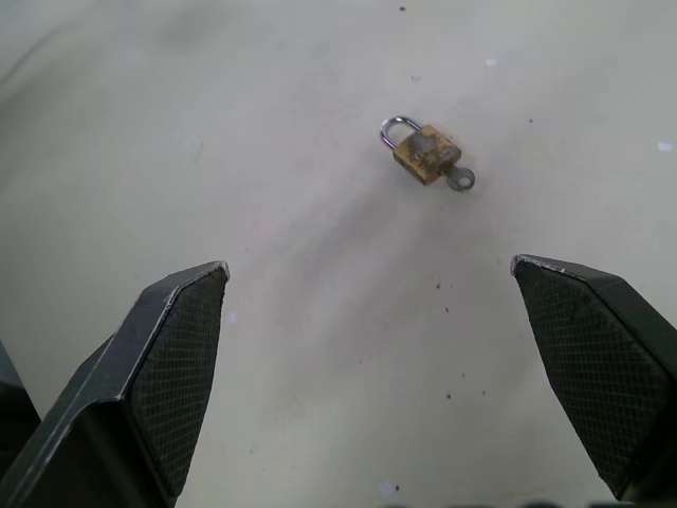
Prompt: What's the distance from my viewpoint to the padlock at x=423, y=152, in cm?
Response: 18.8 centimeters

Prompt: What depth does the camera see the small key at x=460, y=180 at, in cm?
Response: 18.2 centimeters

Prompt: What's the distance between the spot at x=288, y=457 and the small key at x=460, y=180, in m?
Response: 0.130 meters

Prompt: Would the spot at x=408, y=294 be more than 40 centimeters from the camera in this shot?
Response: no

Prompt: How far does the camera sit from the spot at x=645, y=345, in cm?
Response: 6.1 centimeters

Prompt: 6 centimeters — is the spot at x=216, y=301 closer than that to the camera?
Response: no

